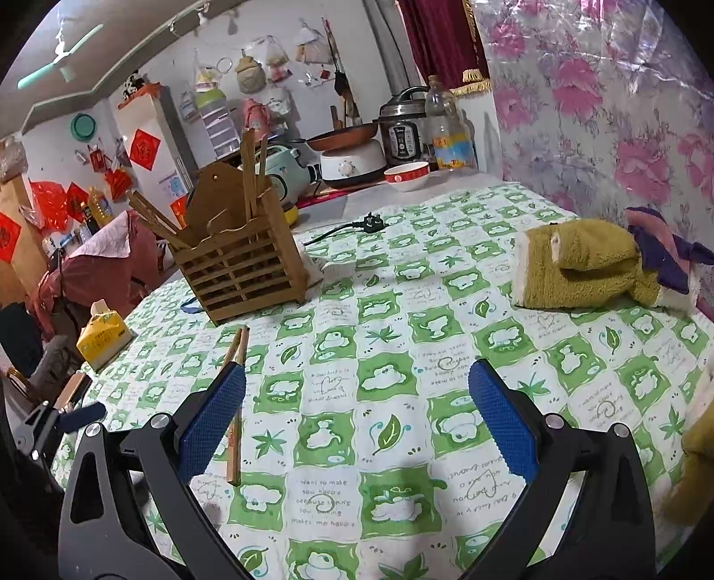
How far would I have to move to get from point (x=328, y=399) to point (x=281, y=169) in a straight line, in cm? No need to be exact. approximately 81 cm
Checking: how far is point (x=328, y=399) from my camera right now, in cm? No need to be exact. approximately 19 cm
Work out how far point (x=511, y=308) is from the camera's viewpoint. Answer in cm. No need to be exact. approximately 21 cm
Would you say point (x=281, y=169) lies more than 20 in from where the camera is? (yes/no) yes
